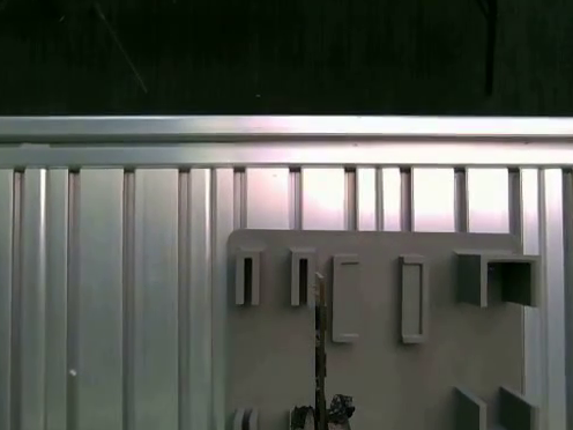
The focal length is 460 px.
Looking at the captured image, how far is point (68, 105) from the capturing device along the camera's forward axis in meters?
1.113

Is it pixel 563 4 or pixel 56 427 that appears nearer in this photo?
pixel 56 427

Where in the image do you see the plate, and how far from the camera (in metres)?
(382,377), 0.311 metres

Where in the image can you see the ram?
(318,343)

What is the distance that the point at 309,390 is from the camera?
31.0 cm

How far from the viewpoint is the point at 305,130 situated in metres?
0.327

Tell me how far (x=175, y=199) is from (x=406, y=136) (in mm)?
170

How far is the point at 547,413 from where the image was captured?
31.8 cm

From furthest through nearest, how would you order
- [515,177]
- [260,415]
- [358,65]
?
[358,65], [515,177], [260,415]

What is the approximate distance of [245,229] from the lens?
1.042ft

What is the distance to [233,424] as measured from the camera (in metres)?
0.293

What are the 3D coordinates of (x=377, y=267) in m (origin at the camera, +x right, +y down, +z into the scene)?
(0.063, 0.036, 0.315)

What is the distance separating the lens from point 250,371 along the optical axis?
0.310 m

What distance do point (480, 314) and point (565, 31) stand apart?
1.132 meters

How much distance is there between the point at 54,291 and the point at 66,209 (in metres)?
0.058

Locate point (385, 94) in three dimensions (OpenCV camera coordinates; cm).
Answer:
(23.9, -29.1, 111.6)

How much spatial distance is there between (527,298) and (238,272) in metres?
0.183

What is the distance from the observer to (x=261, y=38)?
1128 mm

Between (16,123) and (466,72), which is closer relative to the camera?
(16,123)
